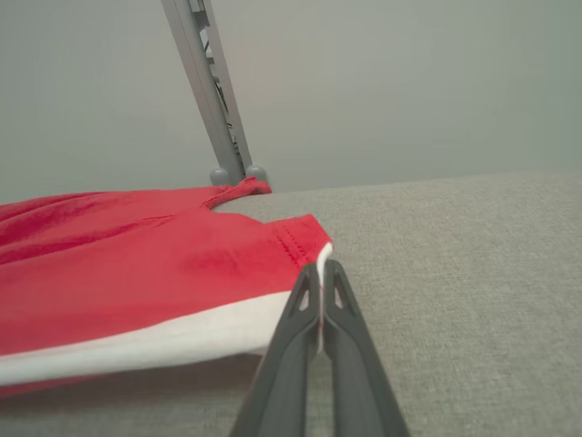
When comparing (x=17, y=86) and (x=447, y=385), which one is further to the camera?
(x=17, y=86)

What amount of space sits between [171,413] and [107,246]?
0.142m

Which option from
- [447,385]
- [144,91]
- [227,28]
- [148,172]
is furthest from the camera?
[148,172]

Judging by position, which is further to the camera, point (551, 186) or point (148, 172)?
point (148, 172)

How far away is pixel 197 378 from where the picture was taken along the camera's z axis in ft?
0.470

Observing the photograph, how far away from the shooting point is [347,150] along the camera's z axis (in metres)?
0.558

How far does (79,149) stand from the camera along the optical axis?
1.951 feet

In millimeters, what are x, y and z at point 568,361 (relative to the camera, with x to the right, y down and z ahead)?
(128, 66, 121)

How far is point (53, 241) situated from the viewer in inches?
9.67

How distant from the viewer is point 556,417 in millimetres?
104

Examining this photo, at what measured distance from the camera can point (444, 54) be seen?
17.58 inches

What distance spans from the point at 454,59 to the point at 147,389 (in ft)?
1.791

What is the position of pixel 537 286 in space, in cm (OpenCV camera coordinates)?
(14.1, 3.9, 15.6)

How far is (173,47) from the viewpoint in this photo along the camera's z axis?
483mm

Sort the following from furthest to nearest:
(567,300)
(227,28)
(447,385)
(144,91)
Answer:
1. (144,91)
2. (227,28)
3. (567,300)
4. (447,385)

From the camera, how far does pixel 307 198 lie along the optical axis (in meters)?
0.272

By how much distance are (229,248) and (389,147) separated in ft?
1.442

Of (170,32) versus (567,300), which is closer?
(567,300)

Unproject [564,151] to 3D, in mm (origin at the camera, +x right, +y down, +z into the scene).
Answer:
(505, -126, 515)

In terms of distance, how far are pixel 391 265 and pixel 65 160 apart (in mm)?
668

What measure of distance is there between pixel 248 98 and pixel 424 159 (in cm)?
33.3

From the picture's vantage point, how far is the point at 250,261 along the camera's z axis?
0.612 feet

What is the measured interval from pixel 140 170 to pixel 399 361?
2.016ft
